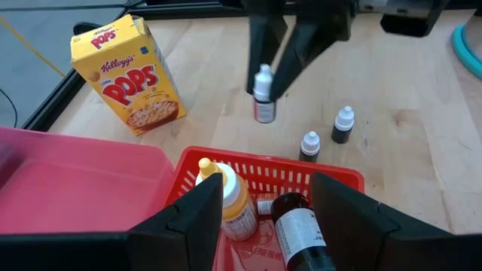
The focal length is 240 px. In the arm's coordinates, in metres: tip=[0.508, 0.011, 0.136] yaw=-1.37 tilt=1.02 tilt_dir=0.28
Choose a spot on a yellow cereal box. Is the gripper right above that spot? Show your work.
Yellow cereal box: at (129, 75)
Where the gripper would land: (275, 252)
Offset right in the image ≈ -0.134 m
Offset up in the image ≈ 0.152 m
Image right, in the arm's axes = (cos(yaw), sin(yaw)) = (cos(-1.37), sin(-1.37)) = (0.199, -0.980)
Image up, in the arm's axes = (-sin(yaw), cos(yaw)) = (0.980, 0.199)
Move = offset right · image right + offset up · image up = -0.134 · (0.199, -0.980) + 0.152 · (0.980, 0.199) = (0.122, 0.162) m
Goal = tip + move = (0.508, 0.011) + (0.122, 0.162) = (0.630, 0.173) m
Length of the move = √(0.122² + 0.162²) = 0.203 m
Lined up (within 0.02 m)? 0.203 ≥ 0.02, so no
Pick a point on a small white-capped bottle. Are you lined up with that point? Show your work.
Small white-capped bottle: at (263, 98)
Where the gripper would land: (275, 252)
Offset right in the image ≈ 0.002 m
Offset up in the image ≈ 0.089 m
Image right, in the arm's axes = (cos(yaw), sin(yaw)) = (cos(-1.37), sin(-1.37)) = (0.199, -0.980)
Image up, in the arm's axes = (-sin(yaw), cos(yaw)) = (0.980, 0.199)
Move = offset right · image right + offset up · image up = 0.002 · (0.199, -0.980) + 0.089 · (0.980, 0.199) = (0.088, 0.016) m
Goal = tip + move = (0.508, 0.011) + (0.088, 0.016) = (0.596, 0.027) m
Length of the move = √(0.088² + 0.016²) = 0.089 m
Lined up (within 0.02 m)? 0.089 ≥ 0.02, so no
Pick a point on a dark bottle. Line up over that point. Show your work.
Dark bottle: at (301, 229)
Where the gripper would land: (275, 252)
Offset right in the image ≈ 0.020 m
Offset up in the image ≈ 0.004 m
Image right, in the arm's axes = (cos(yaw), sin(yaw)) = (cos(-1.37), sin(-1.37)) = (0.199, -0.980)
Image up, in the arm's axes = (-sin(yaw), cos(yaw)) = (0.980, 0.199)
Move = offset right · image right + offset up · image up = 0.020 · (0.199, -0.980) + 0.004 · (0.980, 0.199) = (0.008, -0.019) m
Goal = tip + move = (0.508, 0.011) + (0.008, -0.019) = (0.516, -0.008) m
Length of the move = √(0.008² + (-0.019)²) = 0.021 m
Lined up before the move (within 0.02 m)? 0.021 ≥ 0.02, so no
